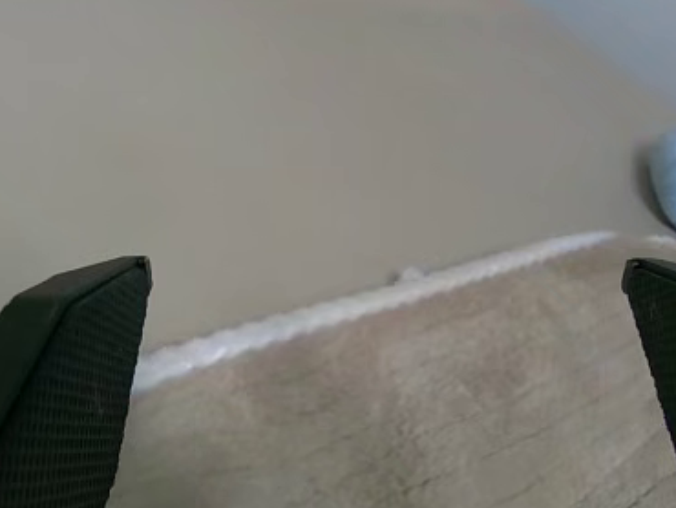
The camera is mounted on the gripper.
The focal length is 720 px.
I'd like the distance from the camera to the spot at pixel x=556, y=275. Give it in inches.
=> Roughly 12.0 inches from the viewpoint.
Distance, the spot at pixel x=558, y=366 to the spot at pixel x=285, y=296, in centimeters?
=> It's about 10.1 centimeters.
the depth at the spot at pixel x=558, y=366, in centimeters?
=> It's about 25.9 centimeters away.
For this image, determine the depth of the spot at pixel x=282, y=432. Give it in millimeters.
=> Around 194 millimeters.
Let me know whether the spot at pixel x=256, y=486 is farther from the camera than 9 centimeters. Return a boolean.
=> true
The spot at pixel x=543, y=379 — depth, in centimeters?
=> Close to 25.1 centimeters.
